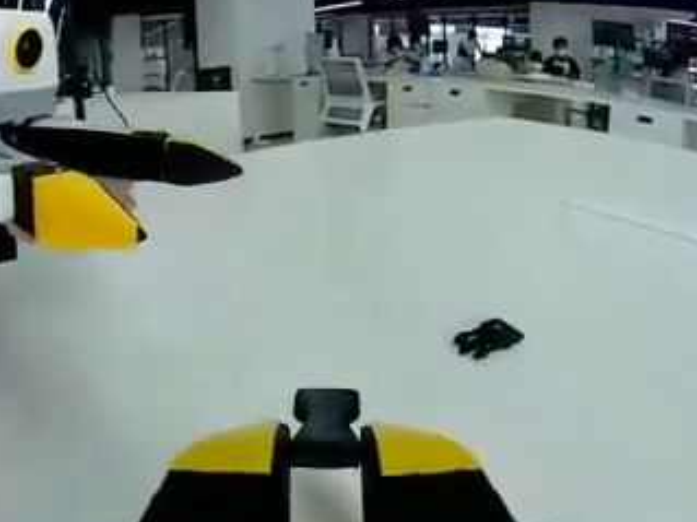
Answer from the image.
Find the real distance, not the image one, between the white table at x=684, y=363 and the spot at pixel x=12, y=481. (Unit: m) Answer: 0.304 m.
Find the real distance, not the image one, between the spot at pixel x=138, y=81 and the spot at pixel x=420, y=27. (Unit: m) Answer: 3.488 m.
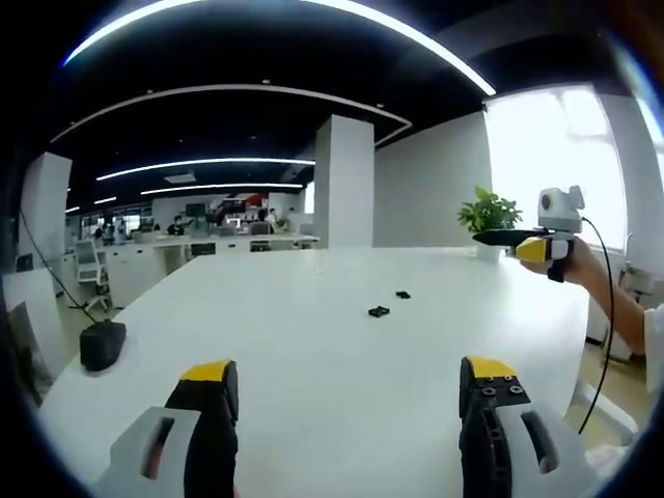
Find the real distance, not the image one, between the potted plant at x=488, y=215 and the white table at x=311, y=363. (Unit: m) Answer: 1.075 m.
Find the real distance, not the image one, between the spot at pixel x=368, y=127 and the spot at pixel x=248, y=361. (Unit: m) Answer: 3.589 m.
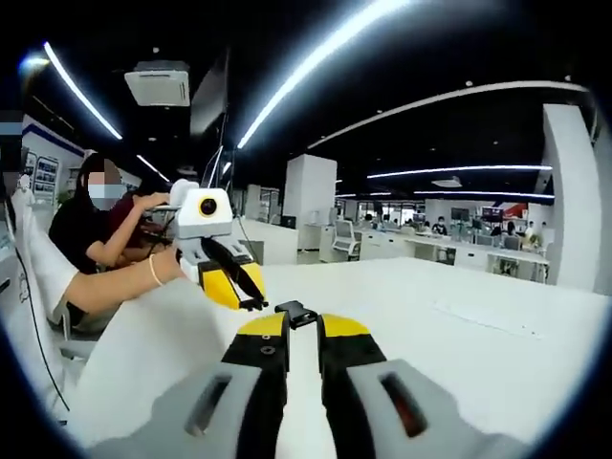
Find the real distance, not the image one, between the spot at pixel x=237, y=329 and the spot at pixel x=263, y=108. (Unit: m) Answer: 3.439 m.
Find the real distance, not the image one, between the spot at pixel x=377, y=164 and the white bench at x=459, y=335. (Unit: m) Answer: 5.684 m.
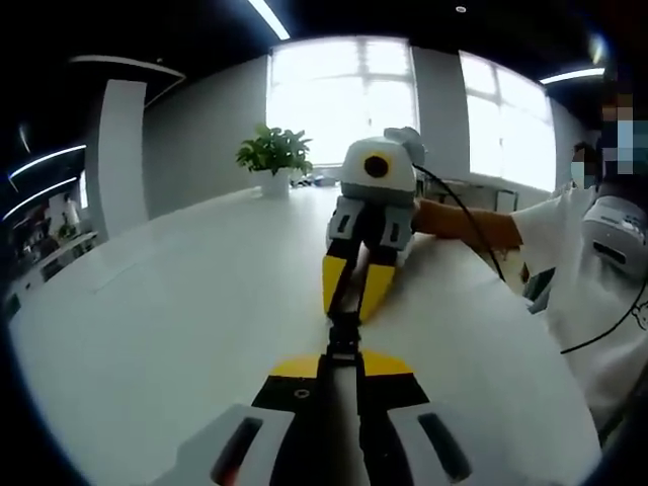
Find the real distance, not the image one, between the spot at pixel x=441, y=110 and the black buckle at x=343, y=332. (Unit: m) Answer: 2.625 m.
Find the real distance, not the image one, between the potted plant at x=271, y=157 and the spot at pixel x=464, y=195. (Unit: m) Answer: 2.126 m.
